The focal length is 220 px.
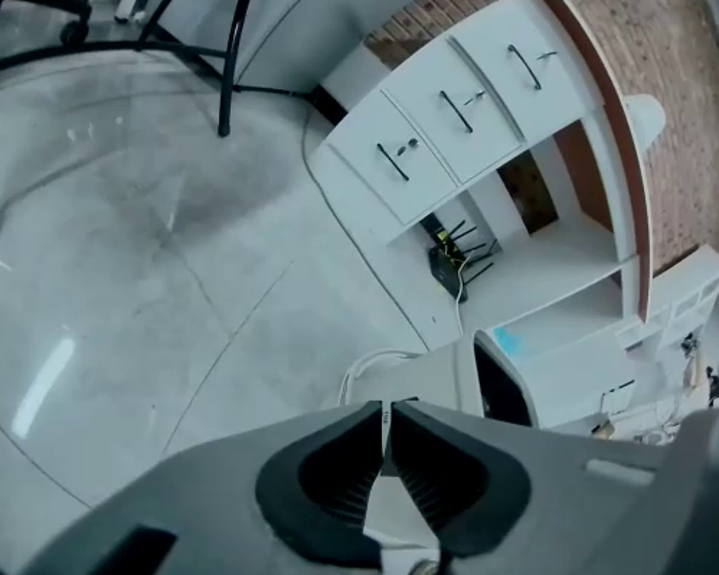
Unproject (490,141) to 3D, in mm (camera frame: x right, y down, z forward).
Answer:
(294, -346, 396)

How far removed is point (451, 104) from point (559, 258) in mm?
735

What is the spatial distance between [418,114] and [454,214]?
67.3cm

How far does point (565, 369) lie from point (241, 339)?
175.6 centimetres

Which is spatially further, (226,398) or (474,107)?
(474,107)

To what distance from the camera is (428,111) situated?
39.9 cm

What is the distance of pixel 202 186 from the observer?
30.3 cm

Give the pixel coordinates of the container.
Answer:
(456, 373)

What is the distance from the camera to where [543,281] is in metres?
0.665

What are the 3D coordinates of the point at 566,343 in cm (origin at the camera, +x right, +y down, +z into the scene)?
(91.0, 24.8, 68.9)

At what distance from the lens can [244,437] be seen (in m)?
0.061

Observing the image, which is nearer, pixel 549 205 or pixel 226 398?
pixel 226 398

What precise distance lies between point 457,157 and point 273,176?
0.424 m

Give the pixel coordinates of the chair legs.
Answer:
(229, 64)

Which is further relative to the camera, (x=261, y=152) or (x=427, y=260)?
(x=427, y=260)

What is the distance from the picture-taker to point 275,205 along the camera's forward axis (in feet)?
1.332

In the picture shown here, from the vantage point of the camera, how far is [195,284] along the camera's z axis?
0.240 meters

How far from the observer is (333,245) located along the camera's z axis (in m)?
0.476

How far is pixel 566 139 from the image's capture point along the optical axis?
490 millimetres
